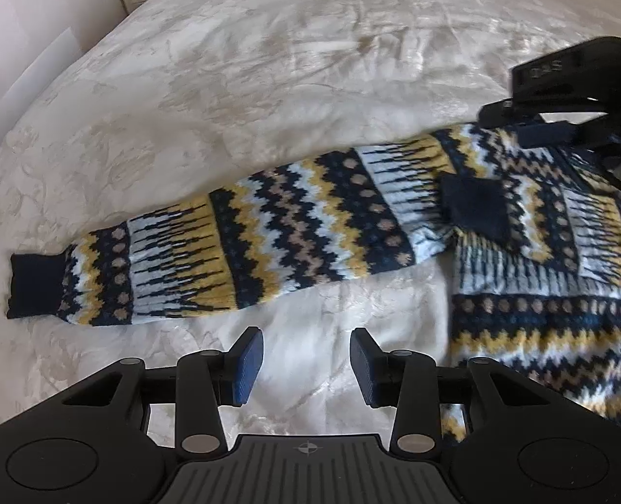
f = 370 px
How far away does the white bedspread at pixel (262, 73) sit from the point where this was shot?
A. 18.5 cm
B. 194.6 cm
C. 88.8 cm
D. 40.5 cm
D.
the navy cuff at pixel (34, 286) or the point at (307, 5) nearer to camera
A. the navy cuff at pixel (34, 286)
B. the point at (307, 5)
A.
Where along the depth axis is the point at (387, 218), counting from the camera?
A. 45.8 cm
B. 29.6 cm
B.
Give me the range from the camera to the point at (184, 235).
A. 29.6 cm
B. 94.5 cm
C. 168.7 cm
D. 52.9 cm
A.
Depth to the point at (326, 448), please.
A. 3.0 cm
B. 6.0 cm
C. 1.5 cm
B.
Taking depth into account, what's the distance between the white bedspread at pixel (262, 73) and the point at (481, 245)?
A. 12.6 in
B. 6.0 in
A.
